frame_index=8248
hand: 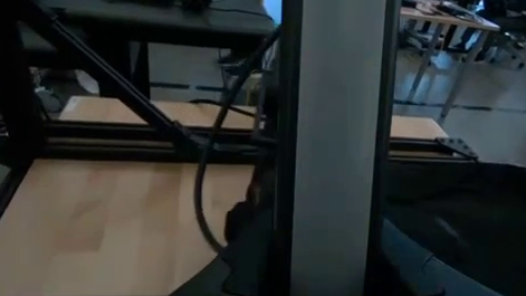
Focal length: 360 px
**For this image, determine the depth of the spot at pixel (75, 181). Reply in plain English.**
The spot at pixel (75, 181) sits 49.8 cm from the camera.

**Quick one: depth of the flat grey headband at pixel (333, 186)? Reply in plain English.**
The image puts the flat grey headband at pixel (333, 186) at a depth of 7.0 cm.

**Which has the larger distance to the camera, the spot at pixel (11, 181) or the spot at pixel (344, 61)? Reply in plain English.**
Comparing the spot at pixel (11, 181) with the spot at pixel (344, 61), the object at greater depth is the spot at pixel (11, 181).

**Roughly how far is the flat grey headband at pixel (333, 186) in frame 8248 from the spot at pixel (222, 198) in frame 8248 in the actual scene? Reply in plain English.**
Straight-line distance, the flat grey headband at pixel (333, 186) in frame 8248 to the spot at pixel (222, 198) in frame 8248: 45.0 cm.

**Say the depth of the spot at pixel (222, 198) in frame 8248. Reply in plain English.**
The distance between the lens and the spot at pixel (222, 198) in frame 8248 is 51.0 cm.

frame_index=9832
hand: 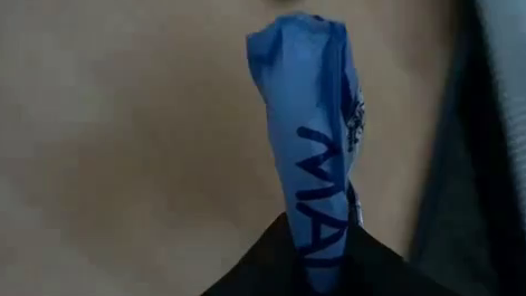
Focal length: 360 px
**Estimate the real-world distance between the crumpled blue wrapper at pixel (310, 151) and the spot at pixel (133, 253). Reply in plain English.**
In the real scene, the crumpled blue wrapper at pixel (310, 151) and the spot at pixel (133, 253) are separated by 9.1 cm, point to point.

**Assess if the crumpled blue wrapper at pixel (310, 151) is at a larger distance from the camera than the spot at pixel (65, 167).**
No

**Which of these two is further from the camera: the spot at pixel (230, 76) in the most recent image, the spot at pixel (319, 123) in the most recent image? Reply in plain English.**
Of the spot at pixel (230, 76) in the most recent image and the spot at pixel (319, 123) in the most recent image, the one with the larger depth is the spot at pixel (230, 76) in the most recent image.

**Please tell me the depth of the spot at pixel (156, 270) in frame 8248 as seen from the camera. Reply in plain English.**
The z-distance from the camera to the spot at pixel (156, 270) in frame 8248 is 40.4 cm.

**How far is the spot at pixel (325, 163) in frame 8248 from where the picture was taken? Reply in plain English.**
The spot at pixel (325, 163) in frame 8248 has a depth from the camera of 6.9 cm.

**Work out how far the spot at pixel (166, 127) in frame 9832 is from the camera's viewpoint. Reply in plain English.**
The spot at pixel (166, 127) in frame 9832 appears at a camera distance of 12.3 cm.

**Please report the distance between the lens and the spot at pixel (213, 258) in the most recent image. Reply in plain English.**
From the lens, the spot at pixel (213, 258) in the most recent image is about 13.3 cm away.

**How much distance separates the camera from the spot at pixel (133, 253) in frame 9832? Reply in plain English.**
The depth of the spot at pixel (133, 253) in frame 9832 is 12.7 cm.

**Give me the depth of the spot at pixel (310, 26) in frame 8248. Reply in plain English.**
The range from the camera to the spot at pixel (310, 26) in frame 8248 is 6.6 cm.

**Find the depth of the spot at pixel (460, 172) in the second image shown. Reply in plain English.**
The spot at pixel (460, 172) in the second image shown lies at roughly 14.1 cm from the camera.

